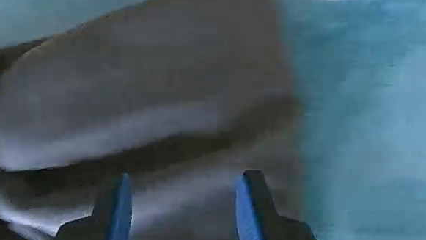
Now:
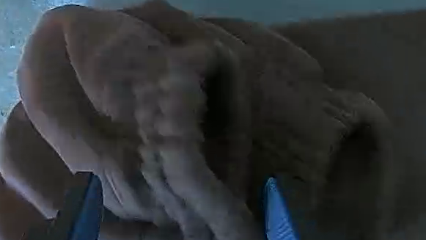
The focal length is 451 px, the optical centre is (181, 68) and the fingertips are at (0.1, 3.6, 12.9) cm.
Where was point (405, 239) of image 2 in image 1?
[274, 155]
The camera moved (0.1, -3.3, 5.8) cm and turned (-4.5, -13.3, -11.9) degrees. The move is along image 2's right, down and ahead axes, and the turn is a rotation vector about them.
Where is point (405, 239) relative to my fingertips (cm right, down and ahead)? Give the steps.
Match in image 1: (274, 155)
Lens distortion: too large to triangulate
Depth ≈ 18.3 cm
Right of the camera ≈ 10.6 cm
Down from the camera ≈ 8.1 cm
Offset = (right, down, depth) - fingertips = (10.6, 8.1, 18.3) - (0.1, 3.6, 12.9) = (10.5, 4.5, 5.4) cm
Between the fingers? no
